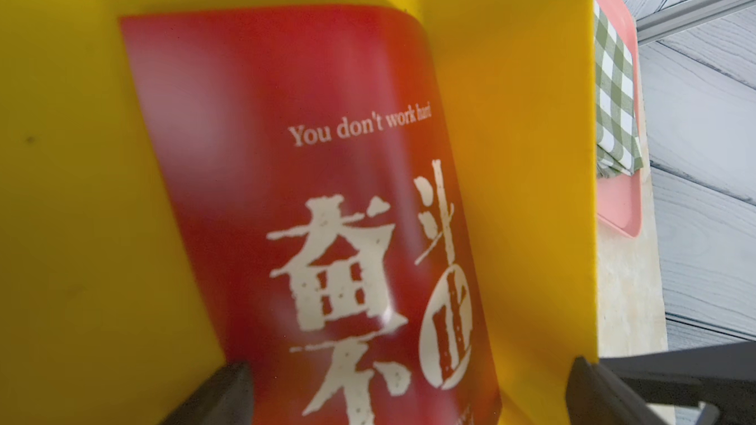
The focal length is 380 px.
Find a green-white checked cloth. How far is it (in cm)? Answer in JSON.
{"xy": [616, 116], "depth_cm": 42.9}
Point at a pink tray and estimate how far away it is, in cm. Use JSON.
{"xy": [616, 190], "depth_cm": 43.9}
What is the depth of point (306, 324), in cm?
8.7
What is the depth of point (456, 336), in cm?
10.4
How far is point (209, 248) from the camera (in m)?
0.084
